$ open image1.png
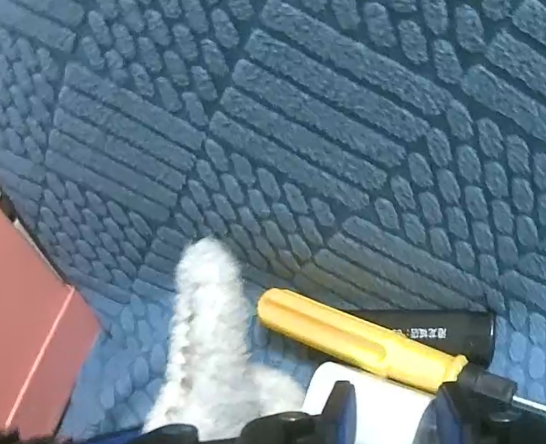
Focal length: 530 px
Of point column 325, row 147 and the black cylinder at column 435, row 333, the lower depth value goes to point column 325, row 147.
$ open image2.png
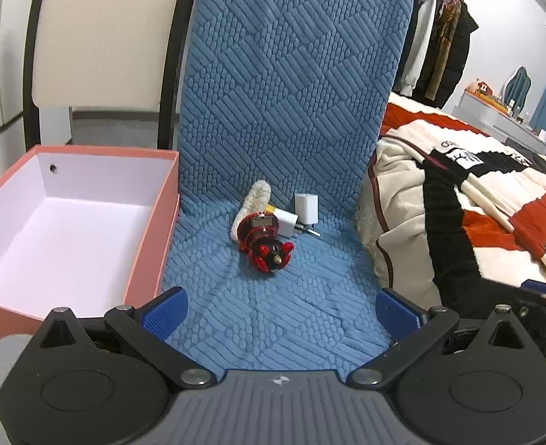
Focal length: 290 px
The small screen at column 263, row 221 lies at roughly 18.7 inches from the camera.
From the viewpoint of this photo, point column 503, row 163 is 24.4 inches away.
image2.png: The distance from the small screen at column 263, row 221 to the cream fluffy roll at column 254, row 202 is 2.6 inches.
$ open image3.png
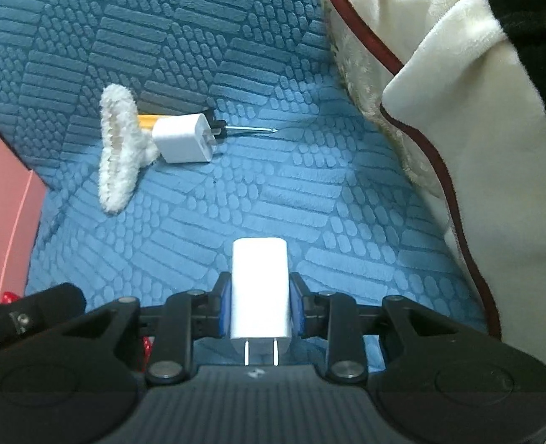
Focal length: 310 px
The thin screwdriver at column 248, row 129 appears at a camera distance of 11.5 inches.
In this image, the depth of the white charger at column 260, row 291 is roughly 4.7 inches.
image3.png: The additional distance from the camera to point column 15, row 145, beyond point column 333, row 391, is 7.4 inches.
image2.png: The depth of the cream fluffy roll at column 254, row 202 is 20.8 inches.
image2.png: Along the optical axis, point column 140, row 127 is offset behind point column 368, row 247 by 48.9 inches.
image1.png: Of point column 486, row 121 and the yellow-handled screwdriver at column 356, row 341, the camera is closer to point column 486, row 121.
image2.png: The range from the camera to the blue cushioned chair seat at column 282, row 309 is 16.7 inches.
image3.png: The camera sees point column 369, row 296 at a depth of 8.0 inches.
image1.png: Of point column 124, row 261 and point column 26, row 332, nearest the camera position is point column 124, row 261.
